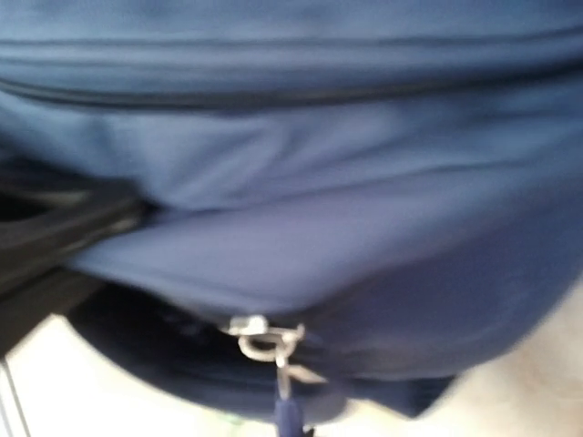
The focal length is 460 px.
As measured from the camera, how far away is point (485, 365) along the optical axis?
0.554 ft

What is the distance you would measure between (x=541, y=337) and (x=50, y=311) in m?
0.169

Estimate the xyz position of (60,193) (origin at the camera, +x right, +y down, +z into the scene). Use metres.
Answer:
(-0.060, -0.007, 0.116)

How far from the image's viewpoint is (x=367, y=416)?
182mm

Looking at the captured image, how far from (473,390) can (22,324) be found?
6.21 inches

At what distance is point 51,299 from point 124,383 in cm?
15.0

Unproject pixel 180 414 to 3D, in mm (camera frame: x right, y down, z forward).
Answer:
(-53, 98, 218)

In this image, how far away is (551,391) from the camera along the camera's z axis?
0.155 meters

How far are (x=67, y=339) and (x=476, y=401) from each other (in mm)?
232

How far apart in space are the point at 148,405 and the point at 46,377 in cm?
8.9

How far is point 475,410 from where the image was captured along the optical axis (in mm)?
165

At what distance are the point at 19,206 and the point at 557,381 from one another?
0.628 ft

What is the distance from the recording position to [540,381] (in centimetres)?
15.8

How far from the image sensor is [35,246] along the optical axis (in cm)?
10.2

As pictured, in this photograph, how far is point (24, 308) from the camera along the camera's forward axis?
0.105m

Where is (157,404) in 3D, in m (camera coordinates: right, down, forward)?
(-0.067, 0.096, 0.226)

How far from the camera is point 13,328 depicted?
10.3 cm

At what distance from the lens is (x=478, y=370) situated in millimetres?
170
